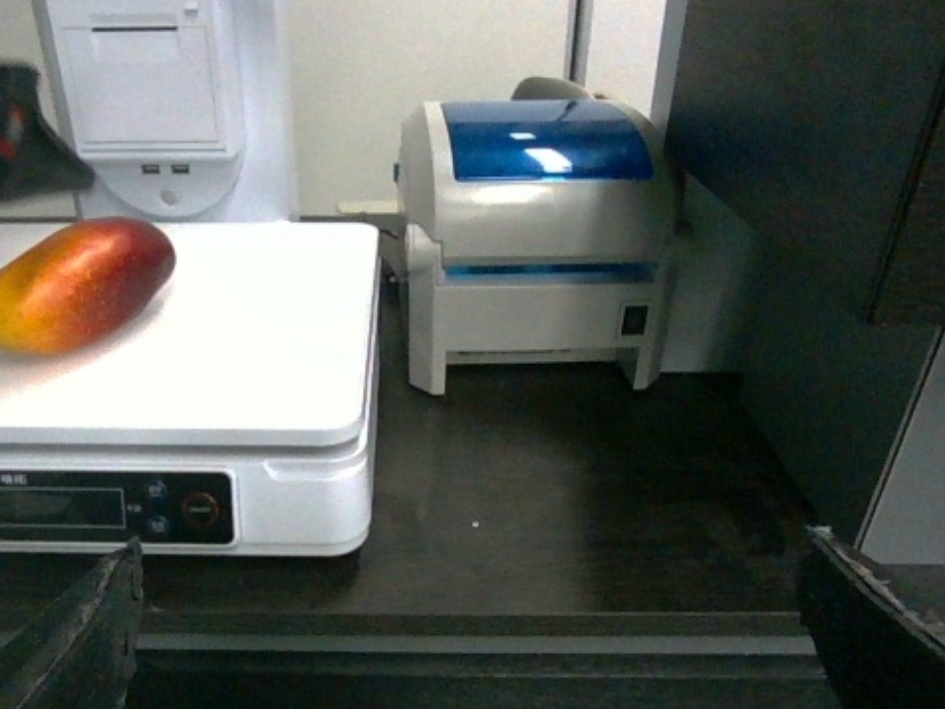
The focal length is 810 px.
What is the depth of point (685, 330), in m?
0.56
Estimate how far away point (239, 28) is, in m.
0.60
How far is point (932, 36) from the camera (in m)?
0.25
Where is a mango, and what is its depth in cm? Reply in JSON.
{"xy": [86, 281], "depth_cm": 40.4}
